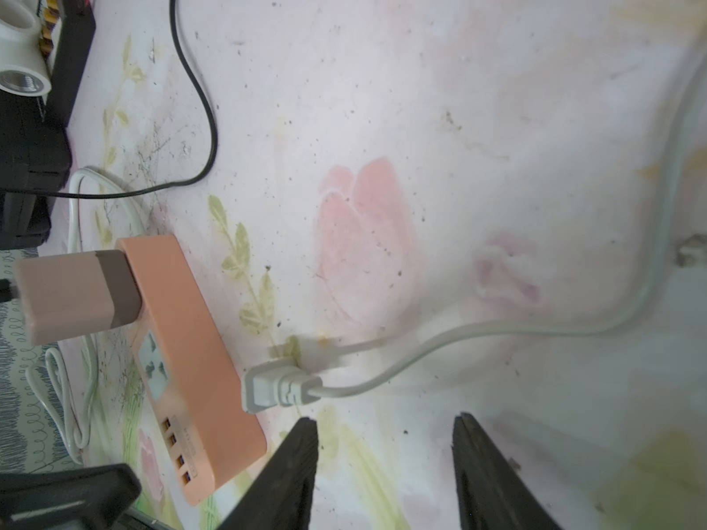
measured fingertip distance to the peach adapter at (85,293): 0.18 m
